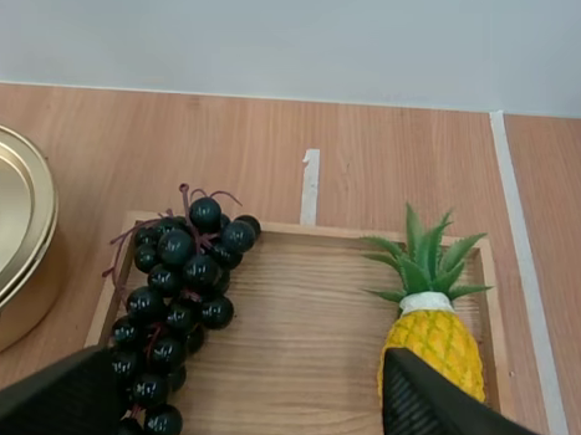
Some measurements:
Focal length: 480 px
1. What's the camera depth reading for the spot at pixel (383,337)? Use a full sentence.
The distance between the lens and the spot at pixel (383,337) is 31.3 cm.
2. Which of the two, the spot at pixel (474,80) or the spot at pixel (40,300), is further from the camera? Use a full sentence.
In terms of distance to the camera, between the spot at pixel (474,80) and the spot at pixel (40,300) the larger belongs to the spot at pixel (474,80).
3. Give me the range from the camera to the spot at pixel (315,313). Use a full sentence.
Measured from the camera, the spot at pixel (315,313) is 32.4 cm away.
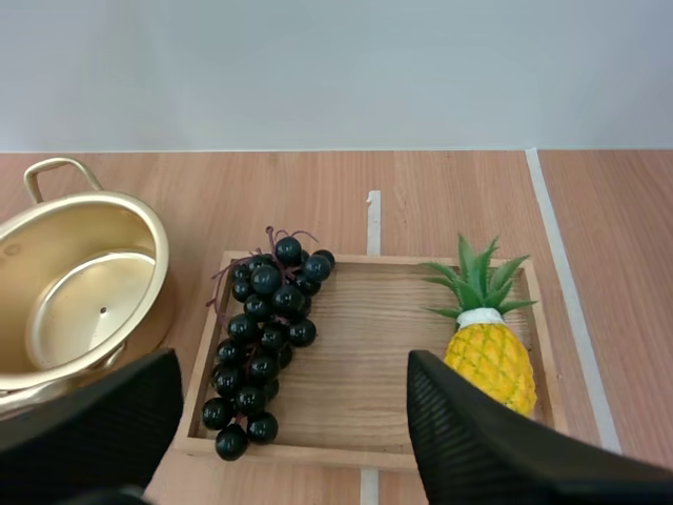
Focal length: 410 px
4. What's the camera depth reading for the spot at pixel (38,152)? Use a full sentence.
The distance between the lens and the spot at pixel (38,152) is 47.9 cm.
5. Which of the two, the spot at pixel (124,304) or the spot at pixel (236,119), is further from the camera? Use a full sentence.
In terms of distance to the camera, between the spot at pixel (124,304) and the spot at pixel (236,119) the larger belongs to the spot at pixel (236,119).
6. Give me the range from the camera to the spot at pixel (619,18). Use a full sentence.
Measured from the camera, the spot at pixel (619,18) is 31.0 cm away.
